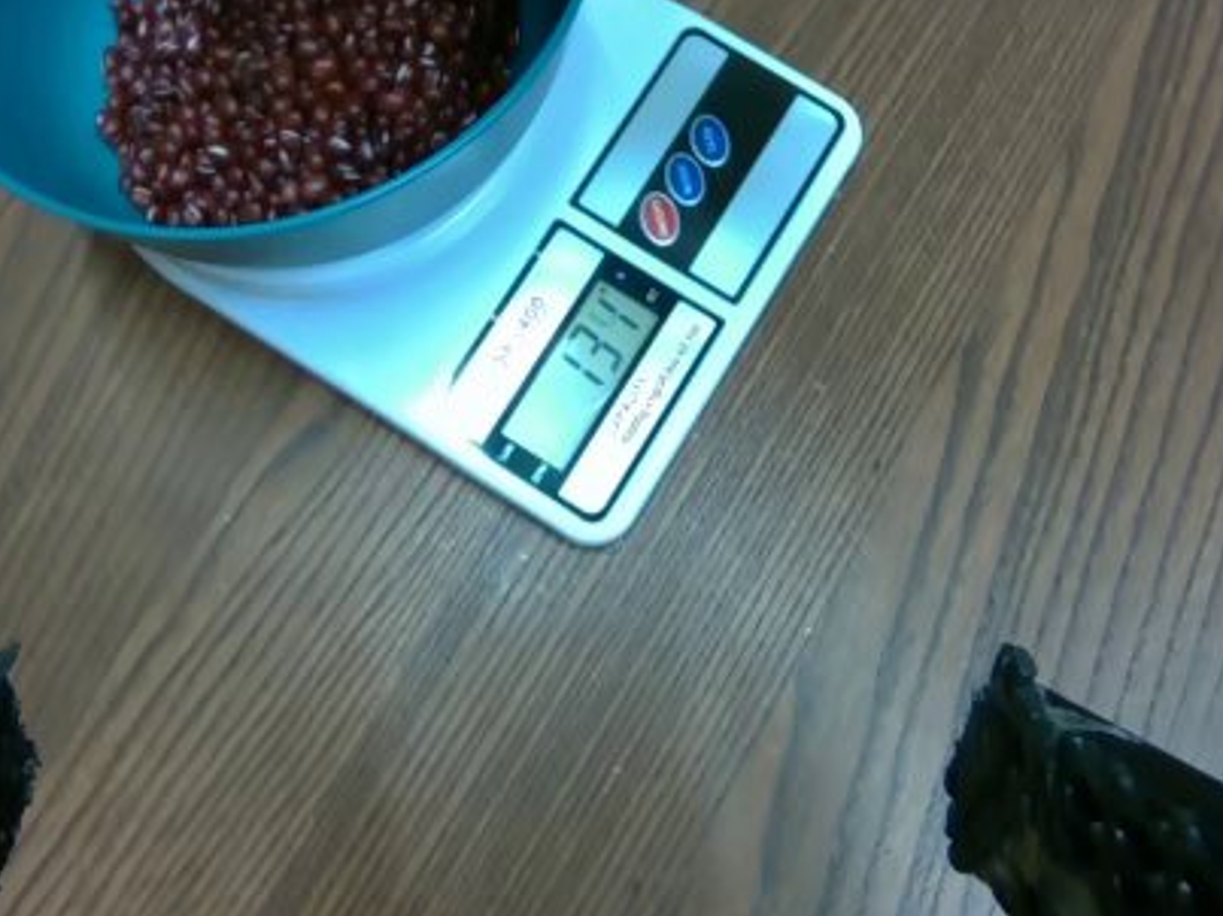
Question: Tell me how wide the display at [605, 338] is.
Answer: 0.02 meters.

